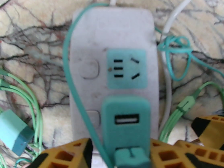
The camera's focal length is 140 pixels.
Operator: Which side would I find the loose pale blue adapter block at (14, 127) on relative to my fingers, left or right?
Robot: Left
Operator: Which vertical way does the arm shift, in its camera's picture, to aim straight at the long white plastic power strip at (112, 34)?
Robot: Up
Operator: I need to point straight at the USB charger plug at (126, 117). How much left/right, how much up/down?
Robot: Right 0.9 cm, then up 3.5 cm
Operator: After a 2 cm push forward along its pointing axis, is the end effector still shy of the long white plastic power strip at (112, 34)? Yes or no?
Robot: Yes
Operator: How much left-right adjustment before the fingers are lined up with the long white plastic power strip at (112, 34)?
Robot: Right 0.3 cm
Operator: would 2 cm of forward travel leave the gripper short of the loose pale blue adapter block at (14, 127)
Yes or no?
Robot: No
